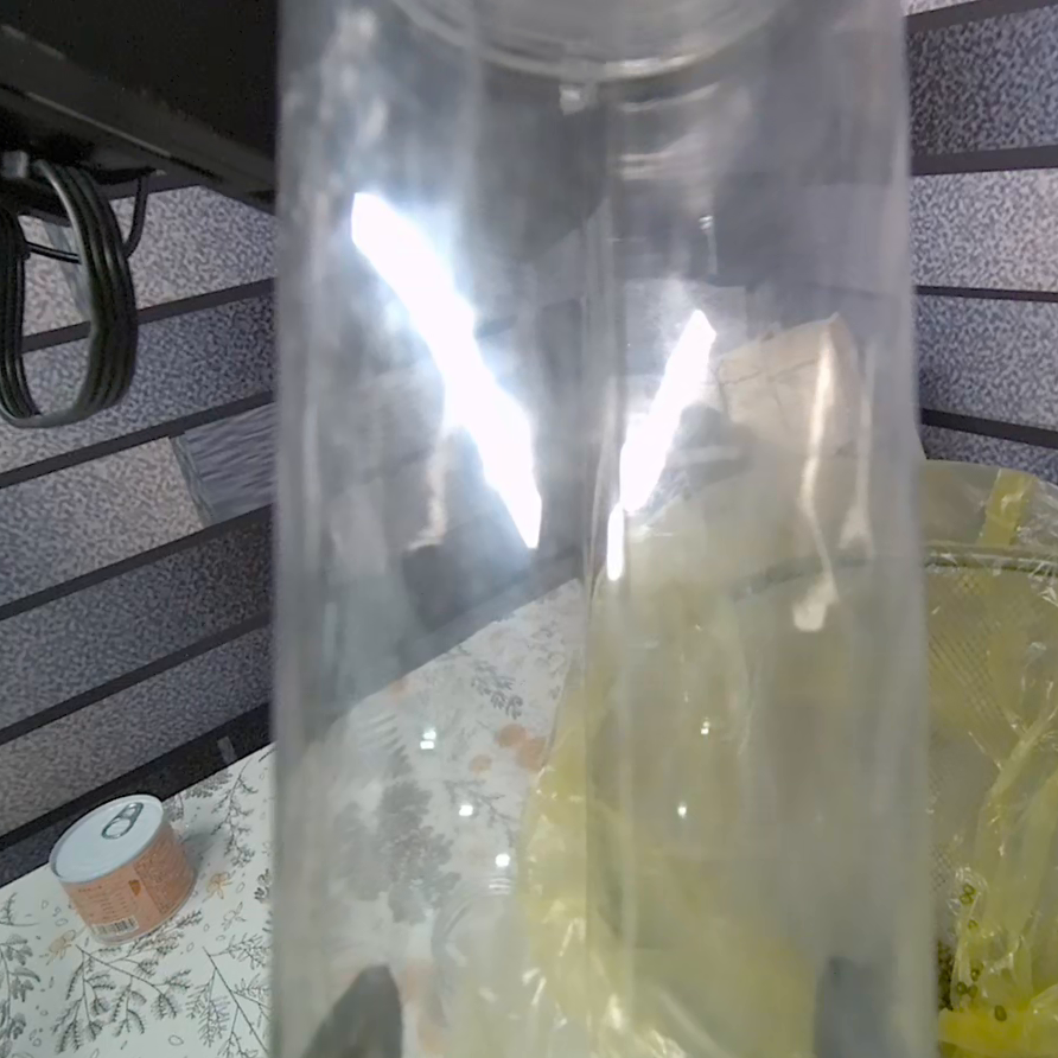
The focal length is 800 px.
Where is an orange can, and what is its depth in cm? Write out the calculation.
Pixel: (116, 861)
Edge pixels: (93, 809), (152, 928)
Size in pixels = sqrt((152 - 93)^2 + (928 - 809)^2) = 133 px
Actual size ≈ 9.5 cm
Depth = focal length * actual size / size in pixels = 800 * 9.5 / 133 = 57.1 cm
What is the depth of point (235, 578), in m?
0.740
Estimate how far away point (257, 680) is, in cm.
78.0
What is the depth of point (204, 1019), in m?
0.512
